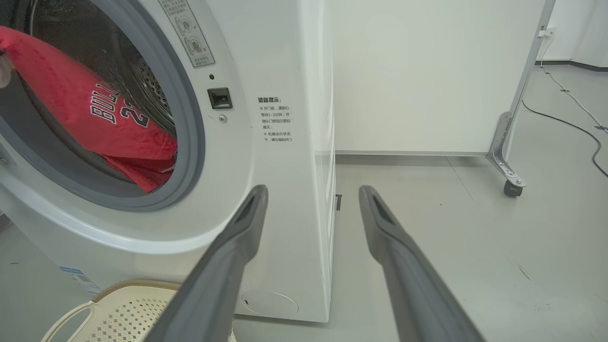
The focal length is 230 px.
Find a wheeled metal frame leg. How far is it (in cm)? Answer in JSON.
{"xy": [495, 156], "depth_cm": 75.7}
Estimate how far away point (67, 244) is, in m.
0.386
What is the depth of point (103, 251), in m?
0.378
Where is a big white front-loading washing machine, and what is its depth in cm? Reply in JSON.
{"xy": [117, 233], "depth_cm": 37.1}
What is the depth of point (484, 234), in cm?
58.5
